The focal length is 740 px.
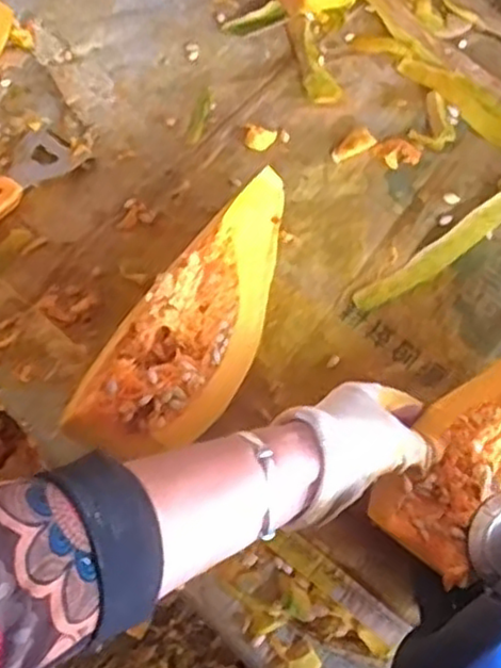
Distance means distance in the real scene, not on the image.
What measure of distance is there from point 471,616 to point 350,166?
0.387 meters

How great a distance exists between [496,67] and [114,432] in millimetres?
465

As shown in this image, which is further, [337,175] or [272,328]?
[337,175]

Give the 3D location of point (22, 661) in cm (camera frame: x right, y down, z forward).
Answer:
(-9.6, 13.8, 29.7)

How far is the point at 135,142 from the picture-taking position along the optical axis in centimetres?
64.7

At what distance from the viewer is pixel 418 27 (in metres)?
0.692

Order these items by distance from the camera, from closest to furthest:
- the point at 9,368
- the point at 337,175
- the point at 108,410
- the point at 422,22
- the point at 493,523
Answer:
the point at 493,523 → the point at 108,410 → the point at 9,368 → the point at 337,175 → the point at 422,22

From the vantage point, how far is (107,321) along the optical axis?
1.862 ft

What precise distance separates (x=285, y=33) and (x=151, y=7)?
4.93 inches

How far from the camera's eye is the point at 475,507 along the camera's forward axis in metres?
0.440

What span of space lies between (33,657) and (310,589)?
225 mm

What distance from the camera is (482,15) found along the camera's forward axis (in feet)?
2.302

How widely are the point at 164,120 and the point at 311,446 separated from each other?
1.191 ft

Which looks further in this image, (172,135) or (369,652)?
(172,135)

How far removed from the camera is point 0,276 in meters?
0.593

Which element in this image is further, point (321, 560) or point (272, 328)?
point (272, 328)

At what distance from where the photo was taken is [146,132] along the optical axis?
652mm

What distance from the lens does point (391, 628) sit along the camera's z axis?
45.7 centimetres

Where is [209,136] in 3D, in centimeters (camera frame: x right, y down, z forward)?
(-3.4, -16.2, 64.6)

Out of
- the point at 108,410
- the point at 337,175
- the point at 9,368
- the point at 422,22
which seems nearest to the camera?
the point at 108,410

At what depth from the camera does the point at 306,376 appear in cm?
54.9

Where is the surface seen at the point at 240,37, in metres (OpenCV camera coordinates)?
(-0.008, -0.258, 0.694)

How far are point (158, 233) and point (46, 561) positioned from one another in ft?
1.140
